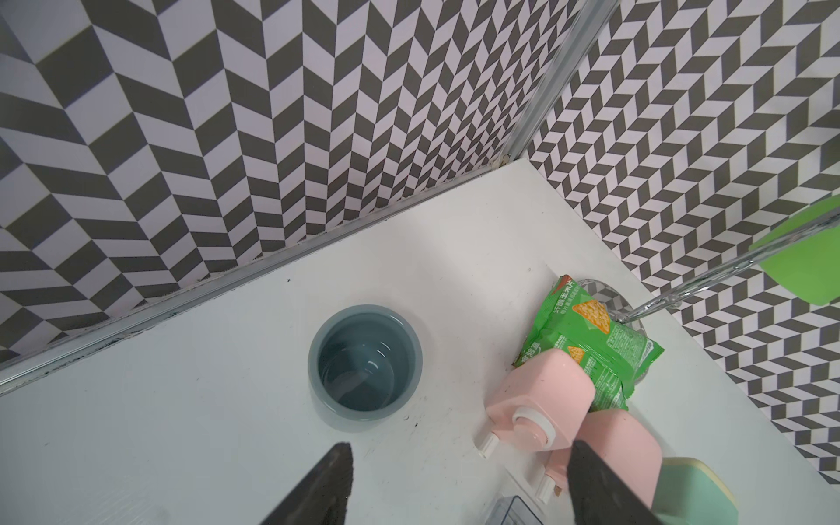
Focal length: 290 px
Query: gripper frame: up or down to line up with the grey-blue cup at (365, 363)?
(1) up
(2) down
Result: 2
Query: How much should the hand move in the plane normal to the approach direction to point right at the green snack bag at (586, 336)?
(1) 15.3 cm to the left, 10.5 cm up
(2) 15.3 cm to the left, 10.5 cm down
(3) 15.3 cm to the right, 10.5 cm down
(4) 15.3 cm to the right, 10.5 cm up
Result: 3
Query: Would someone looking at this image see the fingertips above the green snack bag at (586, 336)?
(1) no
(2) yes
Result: 1
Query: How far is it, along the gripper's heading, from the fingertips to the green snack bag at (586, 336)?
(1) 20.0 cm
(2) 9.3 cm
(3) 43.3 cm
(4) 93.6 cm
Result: 1
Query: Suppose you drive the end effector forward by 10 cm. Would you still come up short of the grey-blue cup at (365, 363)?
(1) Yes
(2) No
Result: 1
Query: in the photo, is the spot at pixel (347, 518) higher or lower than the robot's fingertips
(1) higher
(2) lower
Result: 2
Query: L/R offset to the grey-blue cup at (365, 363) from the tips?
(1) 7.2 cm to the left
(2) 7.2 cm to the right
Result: 1
